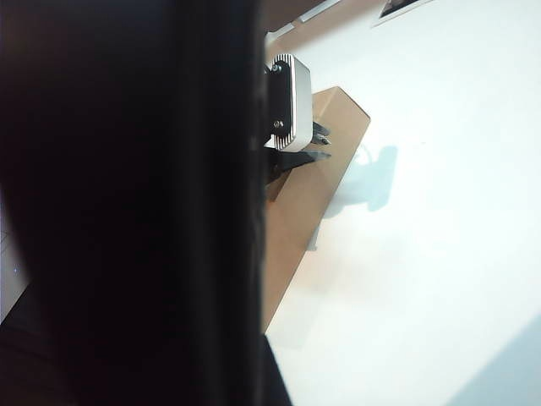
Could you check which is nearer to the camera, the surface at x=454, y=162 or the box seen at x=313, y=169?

the surface at x=454, y=162

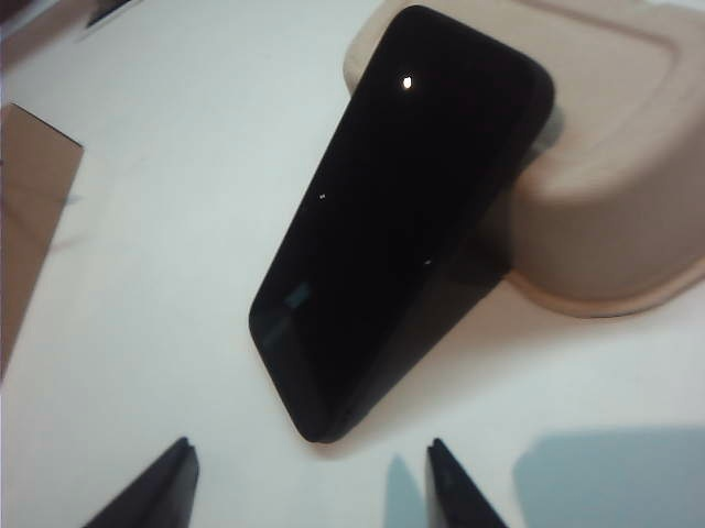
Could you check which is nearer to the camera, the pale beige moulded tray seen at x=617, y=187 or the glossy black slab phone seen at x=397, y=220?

the pale beige moulded tray

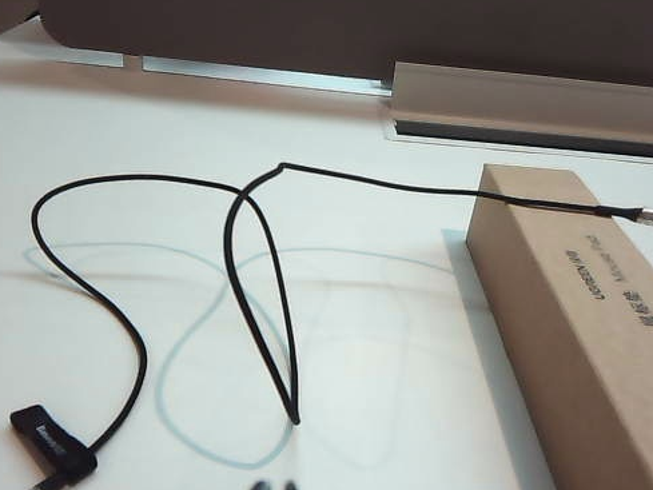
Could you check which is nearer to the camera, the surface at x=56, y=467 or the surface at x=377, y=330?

the surface at x=56, y=467

